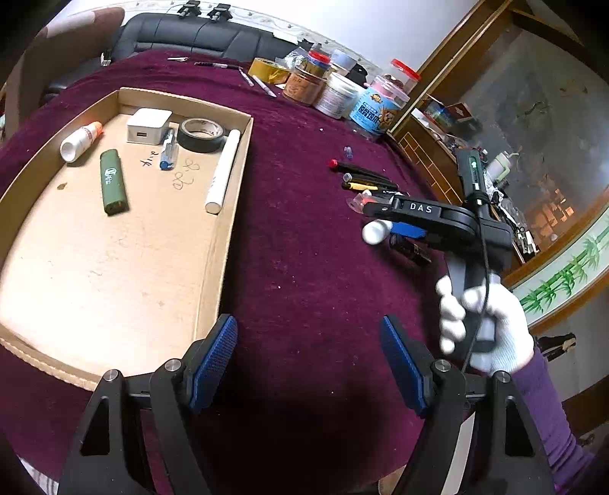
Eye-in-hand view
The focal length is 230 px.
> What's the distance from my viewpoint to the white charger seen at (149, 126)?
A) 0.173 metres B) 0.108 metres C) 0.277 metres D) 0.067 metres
A
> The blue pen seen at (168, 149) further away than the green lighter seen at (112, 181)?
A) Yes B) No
A
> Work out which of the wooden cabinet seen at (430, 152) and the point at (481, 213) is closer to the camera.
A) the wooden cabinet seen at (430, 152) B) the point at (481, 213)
B
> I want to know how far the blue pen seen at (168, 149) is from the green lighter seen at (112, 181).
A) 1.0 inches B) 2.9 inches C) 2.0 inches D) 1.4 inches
B
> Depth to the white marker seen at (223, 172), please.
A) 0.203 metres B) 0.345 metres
A
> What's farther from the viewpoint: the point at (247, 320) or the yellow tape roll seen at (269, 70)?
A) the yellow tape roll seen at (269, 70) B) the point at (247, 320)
A
